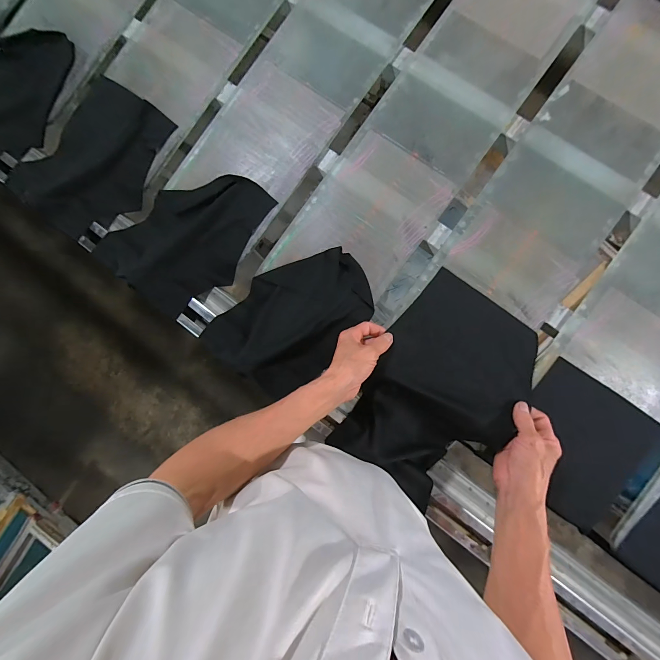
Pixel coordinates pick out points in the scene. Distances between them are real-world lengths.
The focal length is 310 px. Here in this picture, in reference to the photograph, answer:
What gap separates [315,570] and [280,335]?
341 mm

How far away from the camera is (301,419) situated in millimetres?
388

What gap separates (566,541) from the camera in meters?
1.077

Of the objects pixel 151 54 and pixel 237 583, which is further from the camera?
pixel 151 54

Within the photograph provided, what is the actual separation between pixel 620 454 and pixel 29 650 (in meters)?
0.644

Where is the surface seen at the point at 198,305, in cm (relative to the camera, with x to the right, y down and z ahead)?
(-21.0, -4.0, 50.1)

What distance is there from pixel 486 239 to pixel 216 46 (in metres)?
0.551

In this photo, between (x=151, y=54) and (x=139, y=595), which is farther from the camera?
(x=151, y=54)

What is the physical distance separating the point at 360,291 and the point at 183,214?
0.318 metres

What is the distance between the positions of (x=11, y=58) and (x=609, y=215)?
3.345 feet

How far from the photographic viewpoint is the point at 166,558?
0.197 metres

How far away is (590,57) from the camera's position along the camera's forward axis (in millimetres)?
487

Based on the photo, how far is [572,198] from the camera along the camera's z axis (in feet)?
1.575

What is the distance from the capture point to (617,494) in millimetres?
454

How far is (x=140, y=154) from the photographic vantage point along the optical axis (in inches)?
20.49

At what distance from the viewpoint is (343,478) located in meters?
0.329

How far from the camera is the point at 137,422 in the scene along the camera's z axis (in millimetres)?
1228

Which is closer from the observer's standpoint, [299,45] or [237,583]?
[237,583]

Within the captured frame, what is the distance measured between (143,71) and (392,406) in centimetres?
69.1

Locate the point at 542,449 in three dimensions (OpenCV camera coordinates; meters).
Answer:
(0.263, 0.148, 0.389)

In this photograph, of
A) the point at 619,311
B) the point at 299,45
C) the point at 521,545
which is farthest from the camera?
the point at 299,45

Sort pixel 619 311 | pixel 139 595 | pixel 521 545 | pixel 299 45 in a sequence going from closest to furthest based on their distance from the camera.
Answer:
1. pixel 139 595
2. pixel 521 545
3. pixel 619 311
4. pixel 299 45

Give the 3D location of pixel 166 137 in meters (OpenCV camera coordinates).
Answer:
(-0.274, -0.323, 0.526)
